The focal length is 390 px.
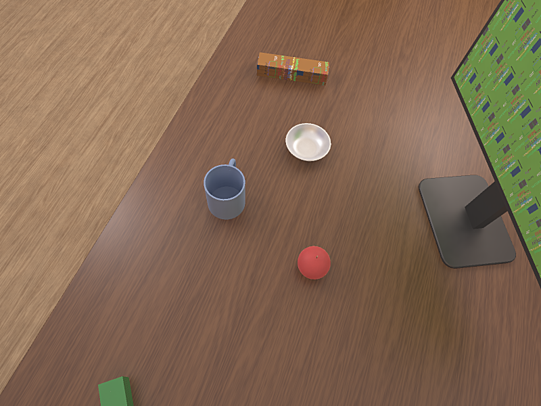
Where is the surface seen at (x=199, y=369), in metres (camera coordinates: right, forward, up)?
(-0.132, 0.712, -0.308)

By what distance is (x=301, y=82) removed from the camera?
1040mm

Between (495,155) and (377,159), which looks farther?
(377,159)

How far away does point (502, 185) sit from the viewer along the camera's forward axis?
0.75 metres

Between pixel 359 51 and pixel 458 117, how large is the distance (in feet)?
1.08

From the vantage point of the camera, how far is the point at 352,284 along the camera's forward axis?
0.80m

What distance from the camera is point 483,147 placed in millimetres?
792

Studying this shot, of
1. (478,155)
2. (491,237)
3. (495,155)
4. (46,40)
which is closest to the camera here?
(495,155)

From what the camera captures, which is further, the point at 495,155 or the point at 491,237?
the point at 491,237

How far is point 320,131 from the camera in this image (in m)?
0.94

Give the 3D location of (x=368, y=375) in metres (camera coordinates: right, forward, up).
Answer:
(0.184, 0.725, -0.325)

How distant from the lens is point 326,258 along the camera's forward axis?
764 millimetres

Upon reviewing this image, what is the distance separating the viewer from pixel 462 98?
33.30 inches

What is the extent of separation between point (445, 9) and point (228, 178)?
0.92 metres

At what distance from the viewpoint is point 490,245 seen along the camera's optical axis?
84.8 cm

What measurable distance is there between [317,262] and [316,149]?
0.31 metres

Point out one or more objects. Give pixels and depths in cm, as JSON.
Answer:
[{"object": "mug", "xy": [225, 187], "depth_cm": 88.0}, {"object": "bowl", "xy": [308, 142], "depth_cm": 94.9}, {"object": "box", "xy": [293, 68], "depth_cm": 100.6}, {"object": "monitor", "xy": [505, 143], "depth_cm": 72.8}]

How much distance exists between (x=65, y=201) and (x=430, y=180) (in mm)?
1492
